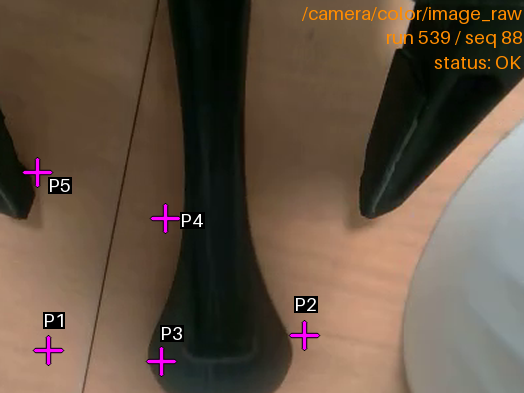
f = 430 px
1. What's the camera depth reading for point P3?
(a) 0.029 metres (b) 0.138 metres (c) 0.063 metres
(b)
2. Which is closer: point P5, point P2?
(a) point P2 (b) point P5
(b)
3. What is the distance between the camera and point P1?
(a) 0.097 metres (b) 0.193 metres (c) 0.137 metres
(c)
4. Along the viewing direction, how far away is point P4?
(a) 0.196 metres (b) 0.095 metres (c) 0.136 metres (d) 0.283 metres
(c)
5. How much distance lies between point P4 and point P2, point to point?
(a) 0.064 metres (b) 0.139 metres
(a)
